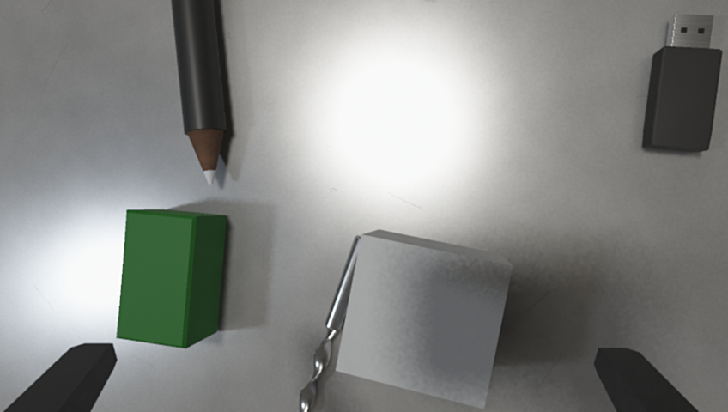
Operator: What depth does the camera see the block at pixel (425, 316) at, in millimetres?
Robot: 147 millimetres.
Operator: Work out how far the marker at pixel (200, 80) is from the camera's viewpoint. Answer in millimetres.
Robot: 184 millimetres.
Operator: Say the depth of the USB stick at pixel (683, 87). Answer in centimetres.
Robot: 16.1 centimetres.
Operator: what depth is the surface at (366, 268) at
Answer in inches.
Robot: 5.9 inches.
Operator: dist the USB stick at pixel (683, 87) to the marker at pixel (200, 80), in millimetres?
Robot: 171 millimetres.
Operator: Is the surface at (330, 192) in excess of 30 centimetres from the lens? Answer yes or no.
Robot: No.
